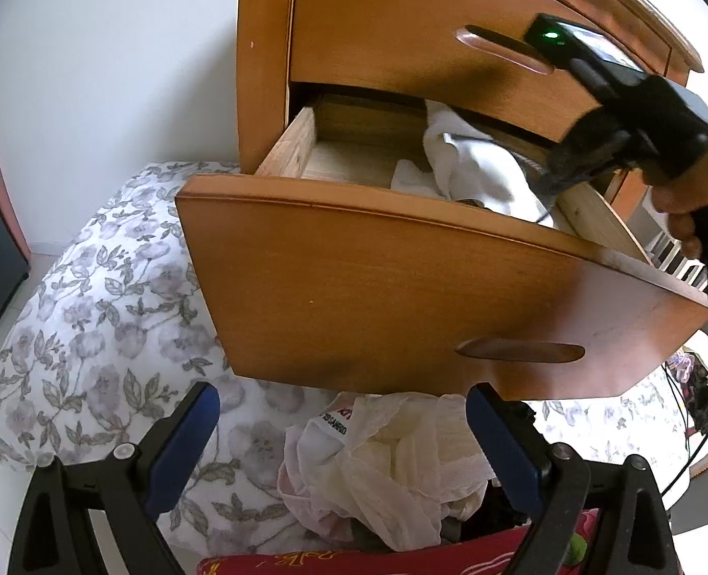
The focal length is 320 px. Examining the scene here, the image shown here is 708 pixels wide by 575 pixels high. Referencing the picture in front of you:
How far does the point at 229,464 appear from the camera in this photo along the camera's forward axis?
0.26 meters

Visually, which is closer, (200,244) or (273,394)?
(200,244)

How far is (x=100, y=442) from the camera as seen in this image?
0.766 ft

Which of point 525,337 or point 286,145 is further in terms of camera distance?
point 286,145

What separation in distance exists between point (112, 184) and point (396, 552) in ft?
3.44

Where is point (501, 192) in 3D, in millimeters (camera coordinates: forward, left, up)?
(258, -136, 88)

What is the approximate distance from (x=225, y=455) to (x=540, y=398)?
0.30 m

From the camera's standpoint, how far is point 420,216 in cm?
10.8

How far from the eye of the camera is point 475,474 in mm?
181

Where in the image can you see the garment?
(475, 167)

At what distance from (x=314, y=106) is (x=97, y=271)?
16.91 inches

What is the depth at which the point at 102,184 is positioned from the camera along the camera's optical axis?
27.33 inches

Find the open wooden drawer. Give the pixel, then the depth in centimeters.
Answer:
[444, 274], 12.6 centimeters

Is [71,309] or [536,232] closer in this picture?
[536,232]

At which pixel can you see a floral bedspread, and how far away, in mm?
(101, 315), 342 mm

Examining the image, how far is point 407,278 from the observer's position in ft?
0.42

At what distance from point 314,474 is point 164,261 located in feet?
1.27

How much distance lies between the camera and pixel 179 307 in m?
0.38

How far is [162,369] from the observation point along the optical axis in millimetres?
313

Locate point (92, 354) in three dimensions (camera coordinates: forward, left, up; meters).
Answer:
(0.301, 0.346, -0.086)
